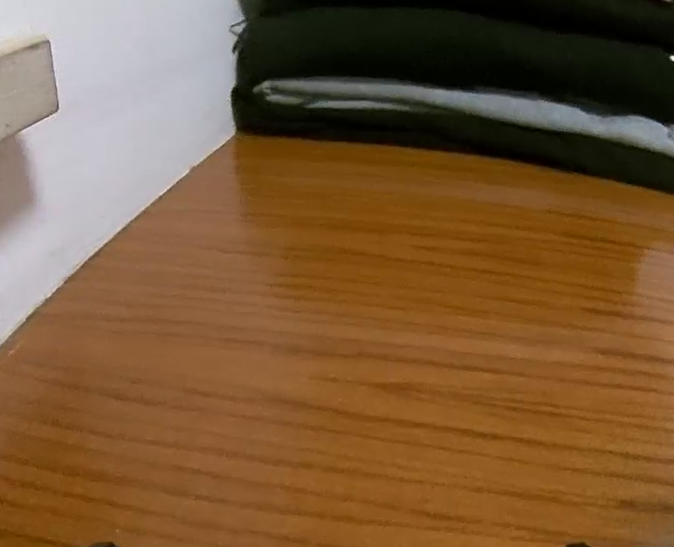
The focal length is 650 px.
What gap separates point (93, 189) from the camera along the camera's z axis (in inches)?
11.35

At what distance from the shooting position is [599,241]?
32.4cm

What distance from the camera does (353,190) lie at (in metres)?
0.37

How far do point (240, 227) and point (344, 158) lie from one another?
0.402 feet

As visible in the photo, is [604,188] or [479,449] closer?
[479,449]

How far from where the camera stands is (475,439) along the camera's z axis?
0.19 m

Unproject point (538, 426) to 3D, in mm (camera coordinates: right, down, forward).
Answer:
(63, 47, 195)

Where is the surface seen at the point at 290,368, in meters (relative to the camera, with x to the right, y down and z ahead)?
(-0.016, 0.032, 0.218)

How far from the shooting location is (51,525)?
0.15m

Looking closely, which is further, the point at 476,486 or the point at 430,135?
the point at 430,135

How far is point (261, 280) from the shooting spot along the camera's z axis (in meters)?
0.27

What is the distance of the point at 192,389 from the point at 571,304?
159 mm

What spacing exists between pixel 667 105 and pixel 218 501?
1.314 ft

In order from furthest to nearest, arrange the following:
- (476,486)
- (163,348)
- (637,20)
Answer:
1. (637,20)
2. (163,348)
3. (476,486)

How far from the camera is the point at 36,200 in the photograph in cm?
24.4

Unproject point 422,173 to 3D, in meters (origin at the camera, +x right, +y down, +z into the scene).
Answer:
(0.052, -0.063, 0.400)

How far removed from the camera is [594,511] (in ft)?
0.54

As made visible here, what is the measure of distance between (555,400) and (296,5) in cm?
34.5

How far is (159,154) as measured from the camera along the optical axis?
35.3cm

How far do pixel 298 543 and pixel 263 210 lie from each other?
0.695 ft

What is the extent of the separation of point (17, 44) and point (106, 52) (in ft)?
0.42

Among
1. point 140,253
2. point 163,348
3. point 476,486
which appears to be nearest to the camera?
point 476,486

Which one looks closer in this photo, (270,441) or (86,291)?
(270,441)
